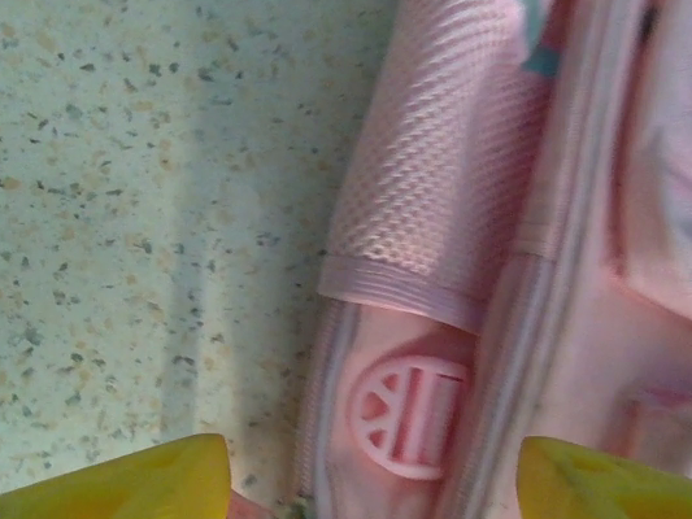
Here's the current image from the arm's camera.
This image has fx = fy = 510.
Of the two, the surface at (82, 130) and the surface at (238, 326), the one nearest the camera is the surface at (82, 130).
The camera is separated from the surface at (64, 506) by 70 mm.
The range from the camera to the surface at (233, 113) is 137 mm.
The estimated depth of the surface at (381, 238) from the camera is 123 mm.
